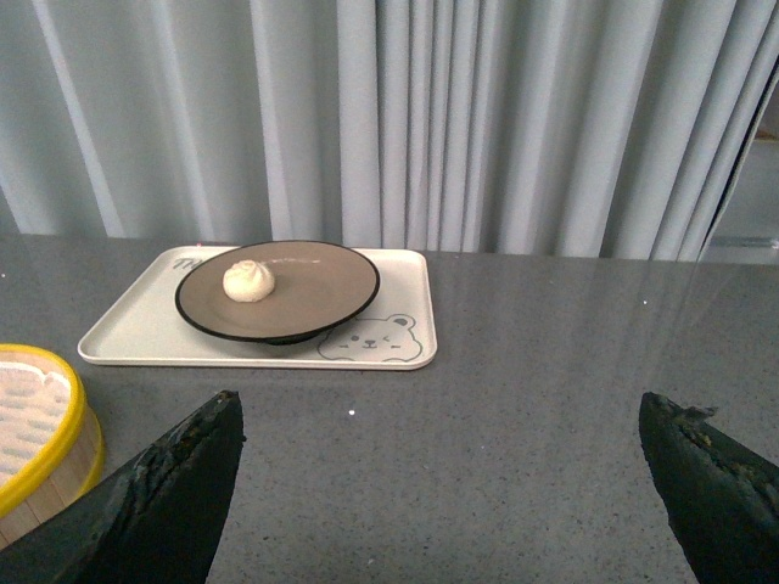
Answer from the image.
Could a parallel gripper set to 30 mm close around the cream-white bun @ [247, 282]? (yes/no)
no
